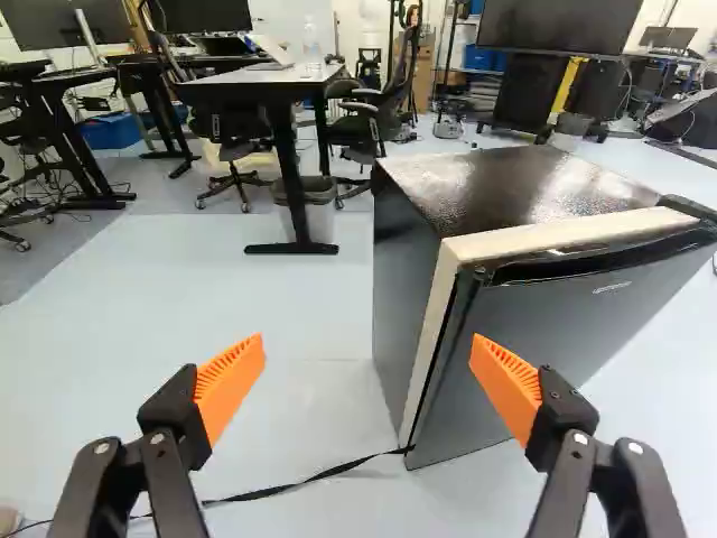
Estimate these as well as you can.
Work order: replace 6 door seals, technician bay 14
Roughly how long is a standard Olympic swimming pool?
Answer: 50 metres
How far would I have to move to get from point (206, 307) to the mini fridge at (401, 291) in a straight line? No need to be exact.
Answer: 1.15 metres
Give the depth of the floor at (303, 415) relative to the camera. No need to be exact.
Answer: 0.94 metres
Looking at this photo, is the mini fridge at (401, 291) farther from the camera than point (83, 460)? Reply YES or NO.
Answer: YES
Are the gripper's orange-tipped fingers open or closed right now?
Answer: Open, holding nothing
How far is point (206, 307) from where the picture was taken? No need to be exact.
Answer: 1.31 metres
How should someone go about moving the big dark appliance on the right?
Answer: Keep it upright, with two people
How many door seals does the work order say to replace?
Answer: The work order says to replace 6 door seals.
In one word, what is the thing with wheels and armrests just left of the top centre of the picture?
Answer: Chair
